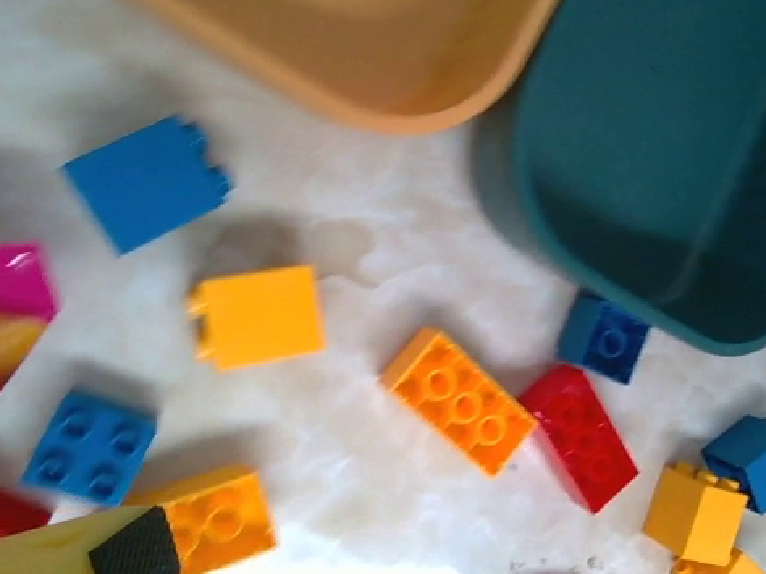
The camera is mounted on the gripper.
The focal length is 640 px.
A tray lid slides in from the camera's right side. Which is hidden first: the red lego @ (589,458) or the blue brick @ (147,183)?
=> the red lego
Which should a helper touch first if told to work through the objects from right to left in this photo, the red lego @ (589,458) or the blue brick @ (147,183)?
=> the red lego
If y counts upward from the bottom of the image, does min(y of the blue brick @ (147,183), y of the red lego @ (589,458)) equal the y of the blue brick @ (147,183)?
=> no
